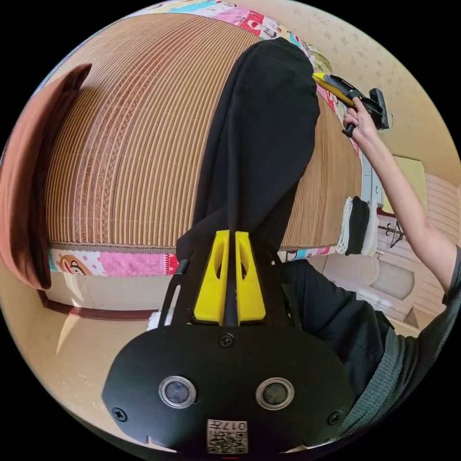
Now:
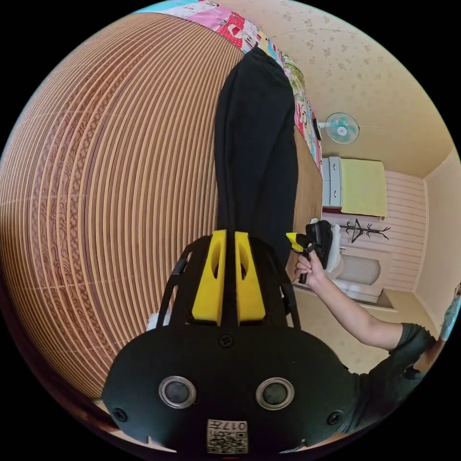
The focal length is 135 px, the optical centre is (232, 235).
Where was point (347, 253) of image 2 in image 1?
[384, 259]
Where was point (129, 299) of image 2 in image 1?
[156, 143]
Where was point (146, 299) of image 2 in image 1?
[168, 148]
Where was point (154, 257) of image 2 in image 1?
[186, 123]
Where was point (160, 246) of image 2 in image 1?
[191, 118]
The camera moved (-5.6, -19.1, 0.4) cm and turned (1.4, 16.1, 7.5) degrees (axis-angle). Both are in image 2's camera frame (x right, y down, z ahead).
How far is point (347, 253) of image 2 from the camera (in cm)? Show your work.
Same point in image 1: (384, 259)
Lens distortion: too large to triangulate
Depth ~ 185.8 cm
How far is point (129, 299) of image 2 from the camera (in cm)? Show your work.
Same point in image 1: (156, 143)
Lens distortion: too large to triangulate
Depth ~ 11.7 cm
